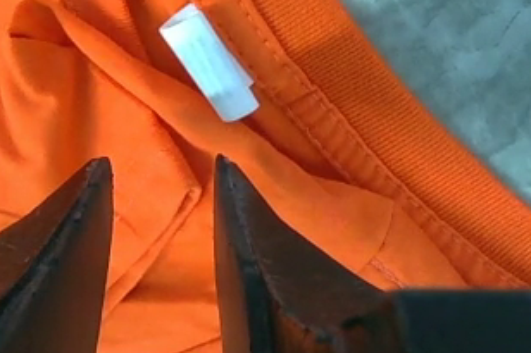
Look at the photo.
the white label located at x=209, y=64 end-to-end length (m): 0.028
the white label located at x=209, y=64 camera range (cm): 15.1
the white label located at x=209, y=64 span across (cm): 1.0
